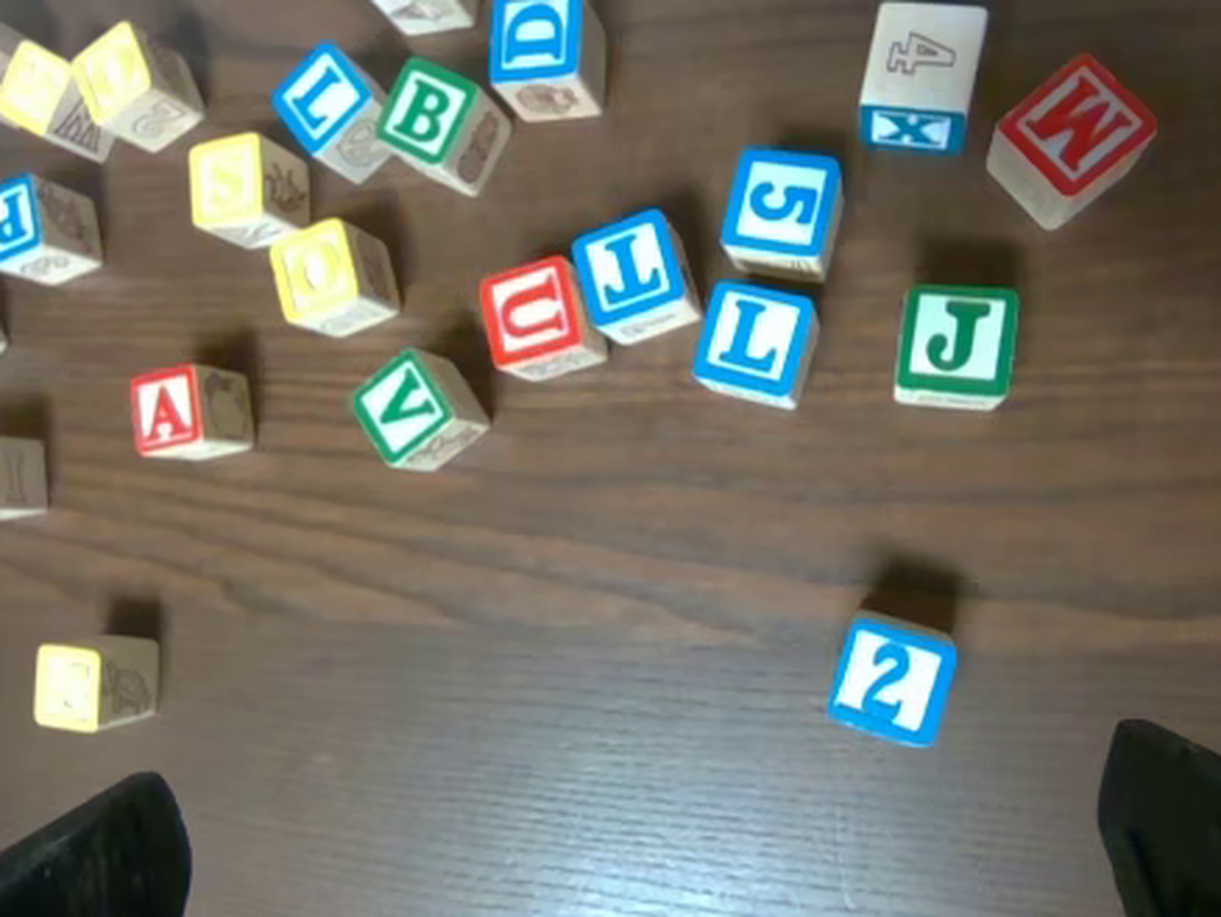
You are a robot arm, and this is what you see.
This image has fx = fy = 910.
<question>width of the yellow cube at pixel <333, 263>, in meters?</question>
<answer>0.039 m</answer>
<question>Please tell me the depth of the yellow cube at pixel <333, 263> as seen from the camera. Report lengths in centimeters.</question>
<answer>30.8 cm</answer>
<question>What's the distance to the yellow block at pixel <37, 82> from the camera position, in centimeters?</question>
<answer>34.7 cm</answer>
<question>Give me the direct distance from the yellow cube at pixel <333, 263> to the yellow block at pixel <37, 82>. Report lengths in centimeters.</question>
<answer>15.6 cm</answer>
